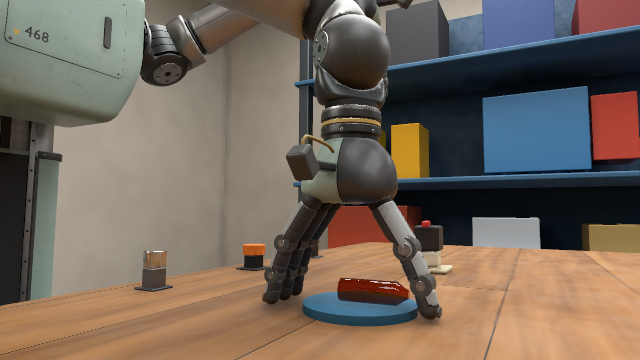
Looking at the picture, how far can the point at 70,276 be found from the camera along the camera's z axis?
8.114 ft

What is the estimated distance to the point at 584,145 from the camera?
1.71m

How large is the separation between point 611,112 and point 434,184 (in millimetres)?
776

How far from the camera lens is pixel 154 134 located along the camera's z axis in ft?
10.04

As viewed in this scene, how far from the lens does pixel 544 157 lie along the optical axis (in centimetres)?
177.9

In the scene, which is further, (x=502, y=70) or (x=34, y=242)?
(x=502, y=70)

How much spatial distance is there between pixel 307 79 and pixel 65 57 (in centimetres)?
158.9

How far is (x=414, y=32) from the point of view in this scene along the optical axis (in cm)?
211.5

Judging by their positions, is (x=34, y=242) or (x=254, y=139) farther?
(x=254, y=139)

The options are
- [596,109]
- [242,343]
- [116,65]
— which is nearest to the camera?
[242,343]

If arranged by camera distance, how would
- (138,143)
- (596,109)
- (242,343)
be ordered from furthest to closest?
(138,143), (596,109), (242,343)

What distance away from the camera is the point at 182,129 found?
130.34 inches

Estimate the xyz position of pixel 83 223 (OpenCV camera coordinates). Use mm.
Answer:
(-1493, 275, 2555)

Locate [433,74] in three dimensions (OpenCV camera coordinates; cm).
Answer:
(56.3, -52.4, 201.0)

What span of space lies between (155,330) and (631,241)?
1.90 m

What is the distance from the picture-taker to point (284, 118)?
3.49m

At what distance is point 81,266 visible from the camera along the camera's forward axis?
2.54 metres

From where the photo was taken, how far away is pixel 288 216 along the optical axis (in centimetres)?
339.4

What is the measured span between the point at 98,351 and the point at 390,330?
0.693ft

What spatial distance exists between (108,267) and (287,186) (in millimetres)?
1446

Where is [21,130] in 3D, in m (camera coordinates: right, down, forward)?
(-0.592, -0.098, 0.803)

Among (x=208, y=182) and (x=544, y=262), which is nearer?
(x=544, y=262)

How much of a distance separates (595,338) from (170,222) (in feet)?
10.45
